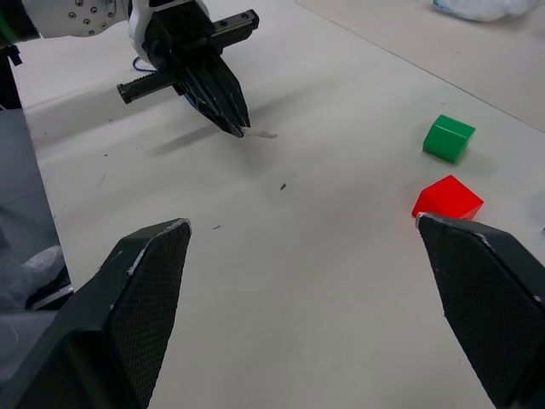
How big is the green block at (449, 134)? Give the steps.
Actual span ≈ 3.1 cm
Edges: (440, 157), (456, 120)
Span in pixels = √((456 − 440)² + (157 − 120)²) = 40 px
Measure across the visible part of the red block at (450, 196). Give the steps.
Actual span ≈ 3.7 cm
Edges: (420, 195), (478, 198)
Span in pixels = √((478 − 420)² + (198 − 195)²) = 58 px
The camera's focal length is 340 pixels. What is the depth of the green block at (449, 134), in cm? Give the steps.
Distance = focal length × actual span ÷ span in pixels = 340 × 3.1 ÷ 40 = 26.4 cm
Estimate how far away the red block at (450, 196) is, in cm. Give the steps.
Distance = focal length × actual span ÷ span in pixels = 340 × 3.7 ÷ 58 = 21.7 cm
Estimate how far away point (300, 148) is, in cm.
29.2
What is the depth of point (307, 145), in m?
0.295
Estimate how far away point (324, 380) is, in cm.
17.1
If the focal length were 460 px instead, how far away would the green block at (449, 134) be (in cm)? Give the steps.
Distance = focal length × actual span ÷ span in pixels = 460 × 3.1 ÷ 40 = 35.6 cm
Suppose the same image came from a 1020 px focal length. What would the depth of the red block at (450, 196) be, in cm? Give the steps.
Distance = focal length × actual span ÷ span in pixels = 1020 × 3.7 ÷ 58 = 65.1 cm
